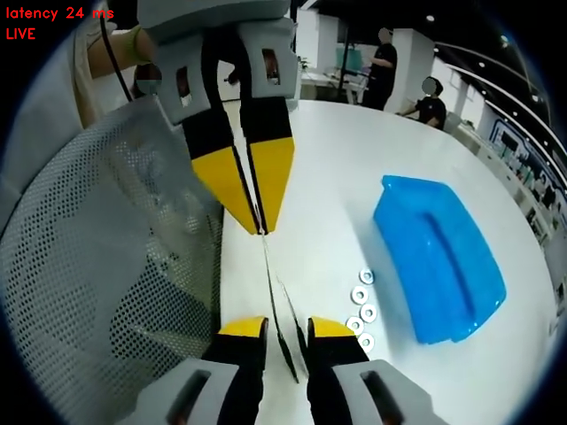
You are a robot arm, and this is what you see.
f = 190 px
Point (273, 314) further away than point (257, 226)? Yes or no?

Yes

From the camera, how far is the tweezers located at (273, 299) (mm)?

142

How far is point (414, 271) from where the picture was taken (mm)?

130

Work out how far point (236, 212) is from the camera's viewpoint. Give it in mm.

89

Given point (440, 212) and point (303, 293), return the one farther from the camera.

point (440, 212)

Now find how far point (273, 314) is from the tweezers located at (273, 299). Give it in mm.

13

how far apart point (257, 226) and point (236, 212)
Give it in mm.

13

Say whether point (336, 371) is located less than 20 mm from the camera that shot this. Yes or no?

No

